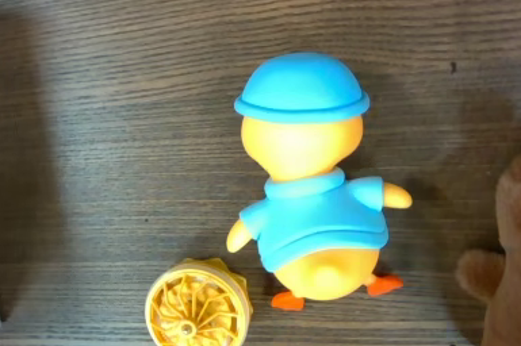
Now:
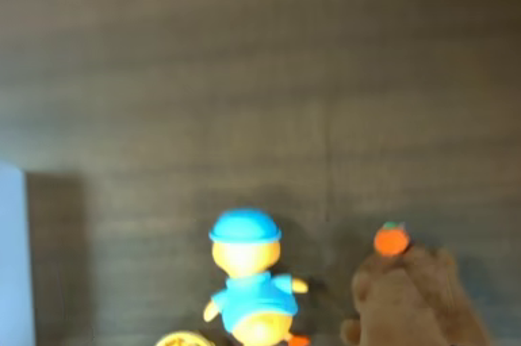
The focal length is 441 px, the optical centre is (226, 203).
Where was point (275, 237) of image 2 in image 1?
[355, 108]
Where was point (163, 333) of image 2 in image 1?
[164, 263]
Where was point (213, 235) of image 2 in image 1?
[243, 106]
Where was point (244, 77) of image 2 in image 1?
out of view
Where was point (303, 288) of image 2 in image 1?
[403, 201]
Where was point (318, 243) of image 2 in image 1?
[431, 117]
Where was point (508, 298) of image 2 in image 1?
out of view
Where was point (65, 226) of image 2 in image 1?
[7, 91]
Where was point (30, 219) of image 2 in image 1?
out of view
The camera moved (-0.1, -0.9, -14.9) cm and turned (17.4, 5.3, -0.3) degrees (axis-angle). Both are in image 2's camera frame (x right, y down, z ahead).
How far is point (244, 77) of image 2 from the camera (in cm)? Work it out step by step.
Same point in image 1: out of view, so can't triangulate
Depth ≈ 38.7 cm
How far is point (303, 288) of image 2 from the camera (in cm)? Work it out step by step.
Same point in image 1: (403, 201)
Lens distortion: small
With the camera's turn undone = (403, 201) rotated by (-17.4, -5.3, 0.3) degrees = (363, 338)
Shift in x = 363 - 303 = 60 px
Pixels from centre = 363 - 226 = 137 px
Depth = (focal length × move right - pixels from centre × move ahead) / shift = (441 × (-0.1) - 137 × (-14.9)) / 60 = (-44.1 - (-2041.3)) / 60 = 1997.2 / 60 = 33.3 cm
